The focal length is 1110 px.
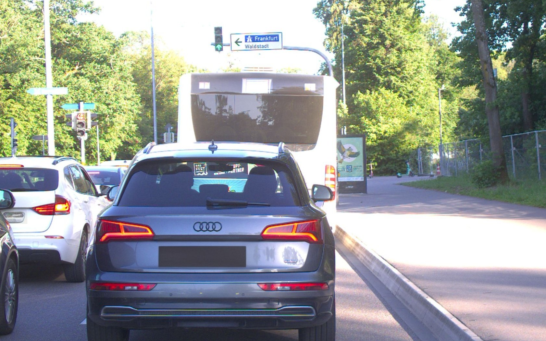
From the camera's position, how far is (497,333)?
8685 millimetres

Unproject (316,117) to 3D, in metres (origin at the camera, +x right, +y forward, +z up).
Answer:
(0.68, 17.23, 0.82)

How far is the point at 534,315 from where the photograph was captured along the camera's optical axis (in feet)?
31.2

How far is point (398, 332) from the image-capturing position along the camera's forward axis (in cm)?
988

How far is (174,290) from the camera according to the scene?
25.0 feet

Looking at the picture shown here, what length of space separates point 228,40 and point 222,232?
29.4 meters

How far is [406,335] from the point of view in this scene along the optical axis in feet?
31.7

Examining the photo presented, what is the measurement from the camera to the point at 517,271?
1286 centimetres

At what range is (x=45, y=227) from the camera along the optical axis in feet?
42.5

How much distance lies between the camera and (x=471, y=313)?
9820 mm

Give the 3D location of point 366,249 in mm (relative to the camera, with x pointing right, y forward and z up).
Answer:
(1499, 17919, -1265)

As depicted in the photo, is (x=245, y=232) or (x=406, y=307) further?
(x=406, y=307)

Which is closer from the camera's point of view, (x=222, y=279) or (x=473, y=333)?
(x=222, y=279)

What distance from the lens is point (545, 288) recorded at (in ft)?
36.8

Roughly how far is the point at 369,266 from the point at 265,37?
2190 cm

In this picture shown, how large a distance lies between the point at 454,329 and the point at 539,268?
13.7ft

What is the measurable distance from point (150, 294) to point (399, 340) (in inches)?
109

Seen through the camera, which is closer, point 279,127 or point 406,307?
point 406,307

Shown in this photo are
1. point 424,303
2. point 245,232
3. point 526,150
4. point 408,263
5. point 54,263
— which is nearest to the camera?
point 245,232

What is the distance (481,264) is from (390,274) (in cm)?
114

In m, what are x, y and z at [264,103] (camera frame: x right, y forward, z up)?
(-0.13, 17.21, 1.03)

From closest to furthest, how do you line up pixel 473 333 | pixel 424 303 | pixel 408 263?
pixel 473 333 → pixel 424 303 → pixel 408 263

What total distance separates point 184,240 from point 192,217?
19cm
